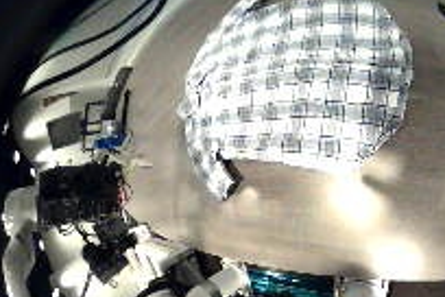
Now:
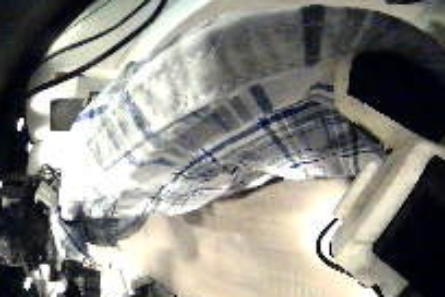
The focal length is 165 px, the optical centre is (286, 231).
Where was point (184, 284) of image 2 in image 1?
[209, 240]
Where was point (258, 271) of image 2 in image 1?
[264, 211]
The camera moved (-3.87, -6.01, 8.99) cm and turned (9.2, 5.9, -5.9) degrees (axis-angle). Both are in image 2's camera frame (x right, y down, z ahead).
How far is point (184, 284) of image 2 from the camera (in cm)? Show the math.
Match in image 1: (209, 240)
Lens distortion: too large to triangulate
Estimated depth ≈ 37.7 cm
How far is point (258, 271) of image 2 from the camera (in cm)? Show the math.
Match in image 1: (264, 211)
Lens distortion: small
Corrected for the turn = (264, 211) rotated by (-9.2, -5.9, 5.9) degrees = (247, 234)
Disparity in y = 234 − 271 = -37 px
Pixels from centre = 234 − 231 = 3 px
Depth = (focal length × move down − pixels from centre × move ahead) ÷ disparity = (165 × (-6.01) − 3 × 8.99) ÷ (-37) = (-991.65 − 26.97) ÷ (-37) = -1018.62 ÷ (-37) = 27.5 cm
